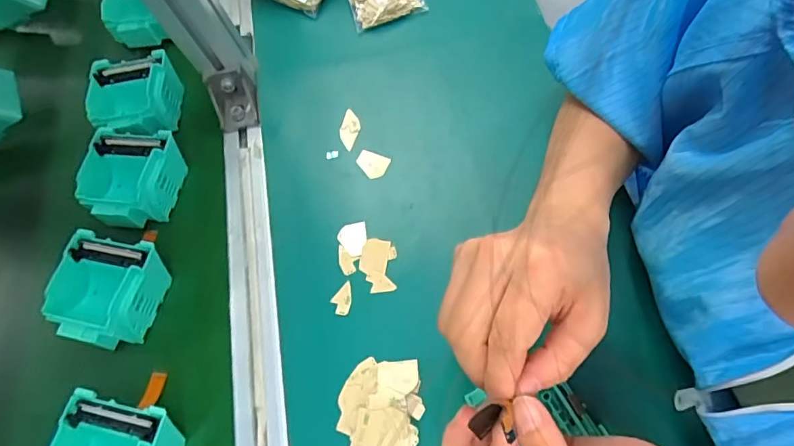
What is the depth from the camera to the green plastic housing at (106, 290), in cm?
37.9
